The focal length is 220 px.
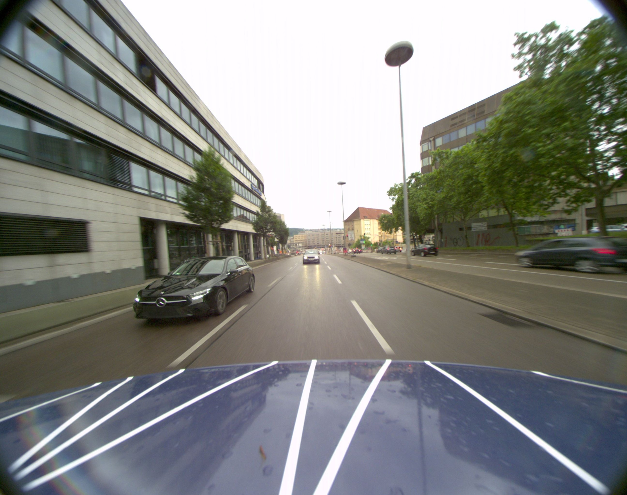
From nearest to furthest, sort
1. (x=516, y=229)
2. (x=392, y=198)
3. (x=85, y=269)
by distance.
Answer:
(x=85, y=269) < (x=516, y=229) < (x=392, y=198)

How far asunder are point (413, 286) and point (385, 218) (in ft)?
153

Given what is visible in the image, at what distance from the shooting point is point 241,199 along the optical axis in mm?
32115

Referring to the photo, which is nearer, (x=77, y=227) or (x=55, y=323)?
(x=55, y=323)

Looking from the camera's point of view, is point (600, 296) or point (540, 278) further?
point (540, 278)

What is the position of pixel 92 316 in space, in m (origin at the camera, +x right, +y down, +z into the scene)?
(-5.46, 1.62, 5.41)

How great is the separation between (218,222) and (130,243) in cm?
482

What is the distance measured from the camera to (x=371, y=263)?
702 inches

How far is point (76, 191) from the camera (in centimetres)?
985

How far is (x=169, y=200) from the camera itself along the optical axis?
56.1 ft

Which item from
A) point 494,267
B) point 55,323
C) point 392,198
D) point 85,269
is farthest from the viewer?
point 392,198

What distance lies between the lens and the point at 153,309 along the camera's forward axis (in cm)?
463

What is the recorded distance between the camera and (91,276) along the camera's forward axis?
10.2m

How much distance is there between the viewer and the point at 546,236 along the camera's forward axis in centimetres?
2934

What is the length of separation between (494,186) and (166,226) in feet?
94.4

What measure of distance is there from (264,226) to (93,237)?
687 inches

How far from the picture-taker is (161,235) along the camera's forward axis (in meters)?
15.9

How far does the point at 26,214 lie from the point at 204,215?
6.32m

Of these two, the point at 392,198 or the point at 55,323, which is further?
the point at 392,198

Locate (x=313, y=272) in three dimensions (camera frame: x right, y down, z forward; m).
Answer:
(-0.08, 1.52, 14.71)

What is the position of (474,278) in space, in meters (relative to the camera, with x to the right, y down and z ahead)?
(6.08, 1.09, 8.39)

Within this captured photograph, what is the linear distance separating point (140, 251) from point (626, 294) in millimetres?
19921

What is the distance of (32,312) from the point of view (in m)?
7.86
